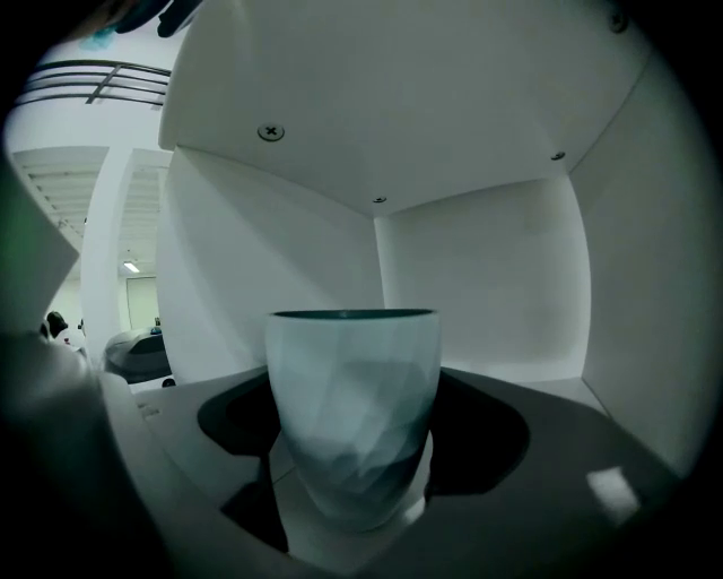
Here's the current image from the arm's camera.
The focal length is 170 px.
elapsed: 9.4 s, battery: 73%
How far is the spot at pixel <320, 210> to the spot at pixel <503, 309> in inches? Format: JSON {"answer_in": 8.7}
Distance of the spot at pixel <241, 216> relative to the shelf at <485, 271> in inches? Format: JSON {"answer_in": 9.1}
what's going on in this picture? a wide-angle view shows a pale faceted cup in front of a white, box-like compartment with screws in its top panel, with part of a bright room visible off to the left.
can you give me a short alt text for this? a pale, faceted cup in front of a white cubby, seen through a fisheye lens.
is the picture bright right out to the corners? no, the corners are dark
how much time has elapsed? 9.4 s
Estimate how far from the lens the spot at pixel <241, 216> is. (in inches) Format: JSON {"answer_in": 3.6}
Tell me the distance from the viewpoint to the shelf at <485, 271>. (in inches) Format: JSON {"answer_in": 6.6}
